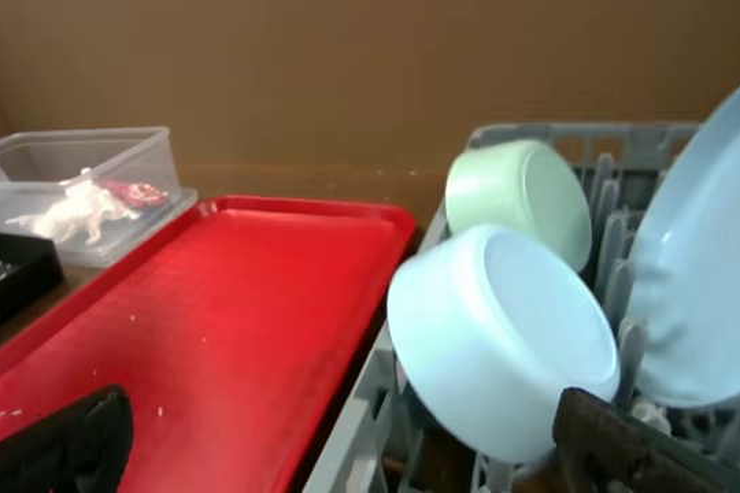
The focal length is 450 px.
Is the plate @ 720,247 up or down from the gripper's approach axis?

Down.

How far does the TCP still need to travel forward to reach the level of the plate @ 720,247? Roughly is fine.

0.17 m.

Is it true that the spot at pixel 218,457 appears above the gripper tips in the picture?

Nope.

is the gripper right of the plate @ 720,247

Nope.

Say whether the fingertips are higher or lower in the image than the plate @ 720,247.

Lower.

